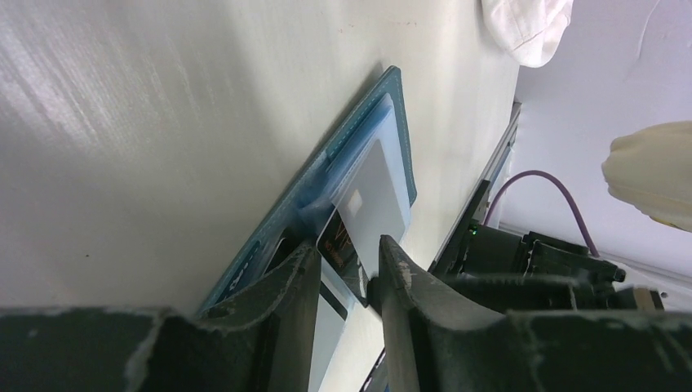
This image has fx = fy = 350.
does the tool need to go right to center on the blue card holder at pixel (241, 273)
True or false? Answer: false
